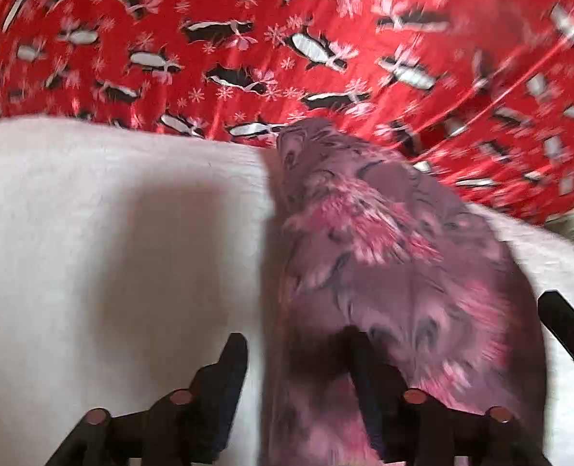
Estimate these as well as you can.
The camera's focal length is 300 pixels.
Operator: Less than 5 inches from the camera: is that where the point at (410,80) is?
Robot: no
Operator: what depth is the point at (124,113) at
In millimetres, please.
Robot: 277
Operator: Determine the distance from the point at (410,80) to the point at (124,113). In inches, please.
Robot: 11.6
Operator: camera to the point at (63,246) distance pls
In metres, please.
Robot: 0.179
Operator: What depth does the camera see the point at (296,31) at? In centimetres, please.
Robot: 20.2
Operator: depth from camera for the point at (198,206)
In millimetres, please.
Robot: 201
